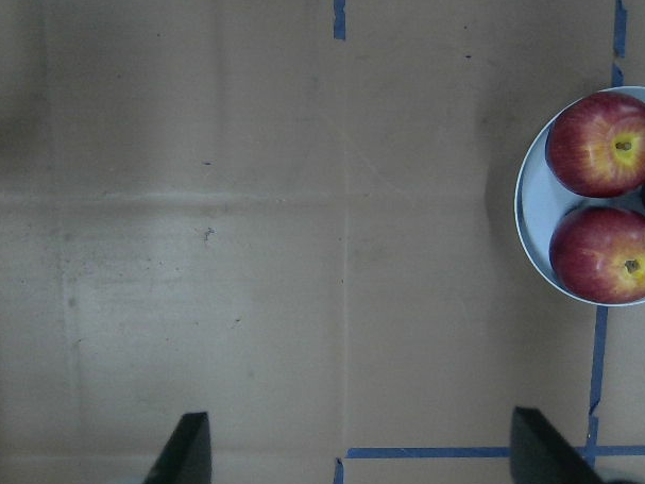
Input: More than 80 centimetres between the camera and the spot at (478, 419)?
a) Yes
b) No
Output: b
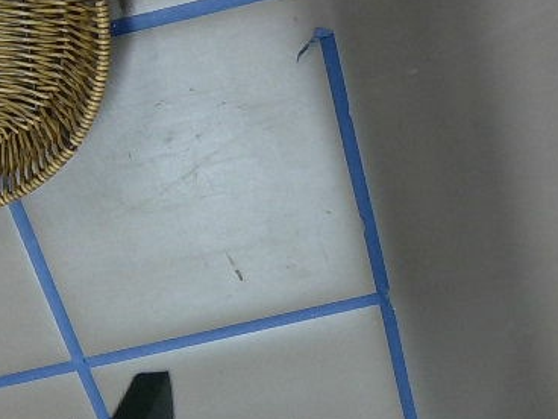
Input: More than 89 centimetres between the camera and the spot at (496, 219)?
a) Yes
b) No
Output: b
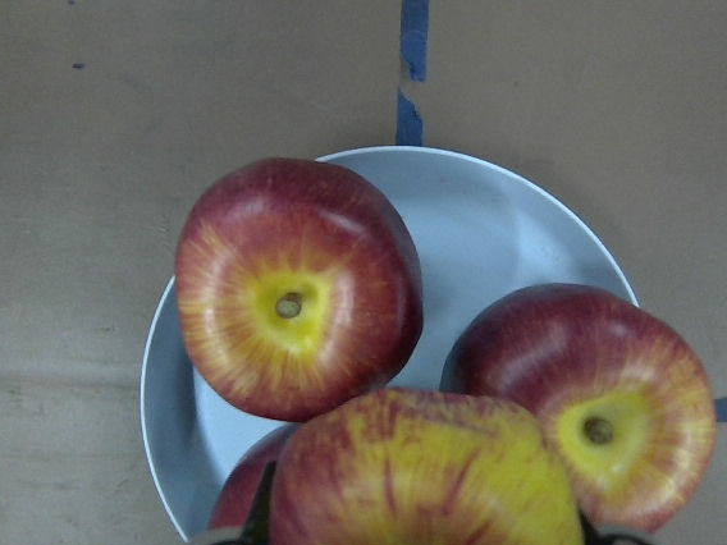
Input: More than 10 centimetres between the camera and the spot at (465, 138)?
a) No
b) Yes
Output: b
